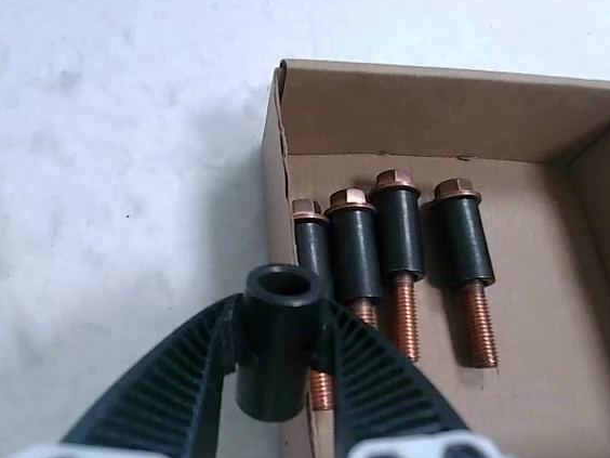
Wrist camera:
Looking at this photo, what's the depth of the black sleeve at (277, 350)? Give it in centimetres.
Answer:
about 12.2 cm
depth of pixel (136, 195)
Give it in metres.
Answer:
about 0.196 m
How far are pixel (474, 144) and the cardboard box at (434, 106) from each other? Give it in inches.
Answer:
about 1.5 in
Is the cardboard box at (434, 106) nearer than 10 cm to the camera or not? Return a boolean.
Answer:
false
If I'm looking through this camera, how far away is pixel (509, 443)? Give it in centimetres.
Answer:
about 18.3 cm
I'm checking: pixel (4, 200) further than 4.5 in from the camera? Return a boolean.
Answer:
true
